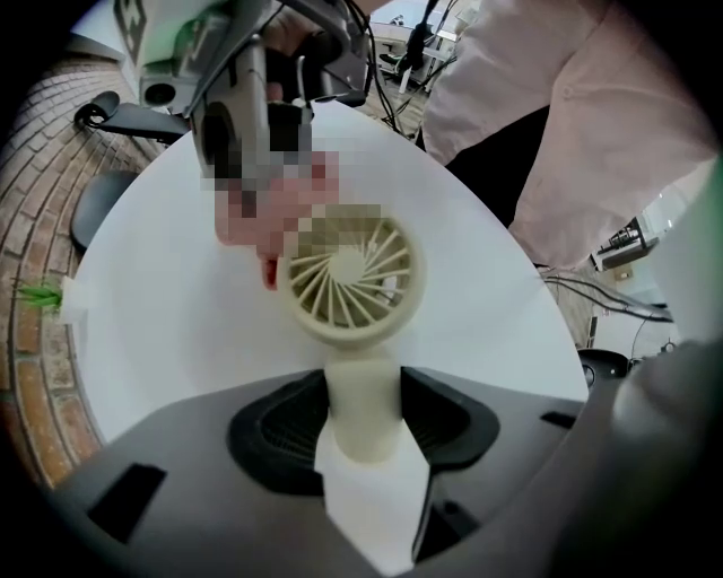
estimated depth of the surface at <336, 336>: 72 millimeters
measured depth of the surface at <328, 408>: 83 millimeters
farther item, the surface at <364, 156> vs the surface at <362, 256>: The surface at <364, 156>
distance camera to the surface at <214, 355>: 96 millimeters
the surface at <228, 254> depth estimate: 114 millimeters
